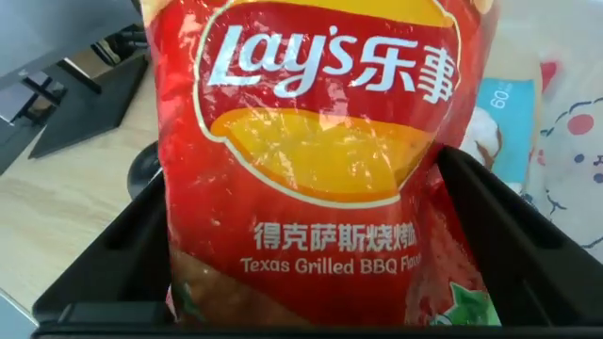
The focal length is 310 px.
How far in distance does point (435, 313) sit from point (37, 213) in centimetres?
56.5

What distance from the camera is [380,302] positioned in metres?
0.08

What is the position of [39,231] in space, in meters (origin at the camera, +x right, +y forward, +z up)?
(-0.371, 0.433, -0.083)

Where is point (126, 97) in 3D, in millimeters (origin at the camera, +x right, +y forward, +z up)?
(-294, 514, 125)

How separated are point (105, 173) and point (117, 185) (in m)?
0.04

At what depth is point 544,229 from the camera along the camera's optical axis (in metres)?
0.08

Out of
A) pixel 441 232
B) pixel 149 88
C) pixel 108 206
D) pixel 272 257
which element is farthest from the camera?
pixel 149 88

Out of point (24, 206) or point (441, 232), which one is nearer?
point (441, 232)

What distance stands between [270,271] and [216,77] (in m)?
0.05

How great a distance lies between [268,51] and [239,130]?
0.02 m

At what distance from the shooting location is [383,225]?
0.08m

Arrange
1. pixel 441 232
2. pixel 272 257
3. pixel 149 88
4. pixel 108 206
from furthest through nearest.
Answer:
pixel 149 88, pixel 108 206, pixel 441 232, pixel 272 257

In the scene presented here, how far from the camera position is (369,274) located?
0.08 meters

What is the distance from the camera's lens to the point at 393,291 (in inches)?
3.38

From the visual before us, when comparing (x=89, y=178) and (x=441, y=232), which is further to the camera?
(x=89, y=178)

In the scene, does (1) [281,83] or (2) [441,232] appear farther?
(2) [441,232]

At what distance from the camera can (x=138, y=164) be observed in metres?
0.34

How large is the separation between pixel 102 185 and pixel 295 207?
44.8 centimetres

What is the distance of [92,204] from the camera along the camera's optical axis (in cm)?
41.5

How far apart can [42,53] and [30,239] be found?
262mm

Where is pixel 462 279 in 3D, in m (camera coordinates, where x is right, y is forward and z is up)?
(0.062, 0.120, -0.041)

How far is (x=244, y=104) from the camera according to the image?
0.08 meters

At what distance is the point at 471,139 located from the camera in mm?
152
